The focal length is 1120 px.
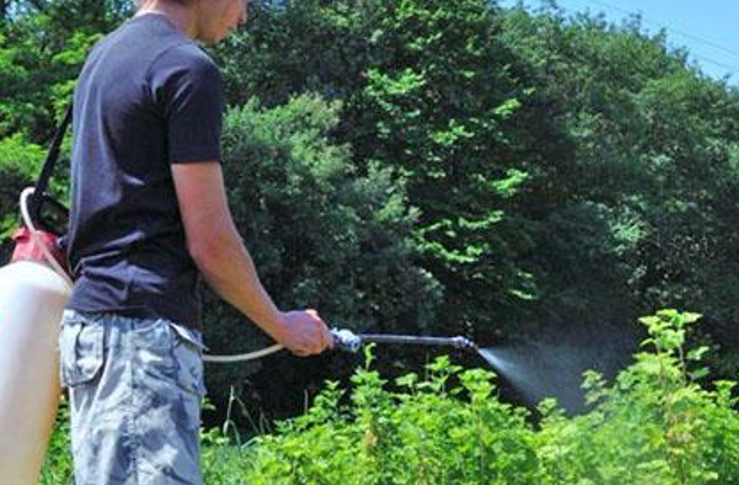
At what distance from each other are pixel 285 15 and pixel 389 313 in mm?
6860

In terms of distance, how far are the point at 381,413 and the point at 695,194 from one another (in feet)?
86.1

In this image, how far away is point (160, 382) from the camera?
76.8 inches

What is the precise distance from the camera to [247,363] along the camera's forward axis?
18.5m

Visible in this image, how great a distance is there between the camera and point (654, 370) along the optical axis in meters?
3.48

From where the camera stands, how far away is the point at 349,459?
3929mm

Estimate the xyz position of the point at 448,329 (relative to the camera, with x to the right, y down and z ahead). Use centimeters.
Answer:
(163, 179, 2322)

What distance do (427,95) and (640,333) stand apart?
8.64m

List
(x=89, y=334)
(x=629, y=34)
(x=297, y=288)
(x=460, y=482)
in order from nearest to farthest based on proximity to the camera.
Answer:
(x=89, y=334)
(x=460, y=482)
(x=297, y=288)
(x=629, y=34)

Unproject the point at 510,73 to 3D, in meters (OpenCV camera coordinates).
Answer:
(3.28, -3.92, 26.07)

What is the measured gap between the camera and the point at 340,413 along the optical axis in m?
4.72

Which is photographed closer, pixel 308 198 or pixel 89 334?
pixel 89 334

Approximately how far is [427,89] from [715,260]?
971cm

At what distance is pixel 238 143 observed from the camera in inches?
770

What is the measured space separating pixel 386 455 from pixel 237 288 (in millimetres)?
2025

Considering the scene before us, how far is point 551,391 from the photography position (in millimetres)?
24956

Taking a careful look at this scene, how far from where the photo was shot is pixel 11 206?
60.6 ft

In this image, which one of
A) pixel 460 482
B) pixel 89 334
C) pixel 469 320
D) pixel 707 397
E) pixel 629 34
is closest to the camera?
pixel 89 334

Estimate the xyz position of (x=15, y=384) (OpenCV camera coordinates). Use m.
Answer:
(-0.67, 0.27, 2.11)

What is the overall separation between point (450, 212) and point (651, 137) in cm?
830

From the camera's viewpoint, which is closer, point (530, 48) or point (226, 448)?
point (226, 448)

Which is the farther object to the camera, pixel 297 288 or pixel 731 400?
pixel 297 288

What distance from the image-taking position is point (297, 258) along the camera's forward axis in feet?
66.2
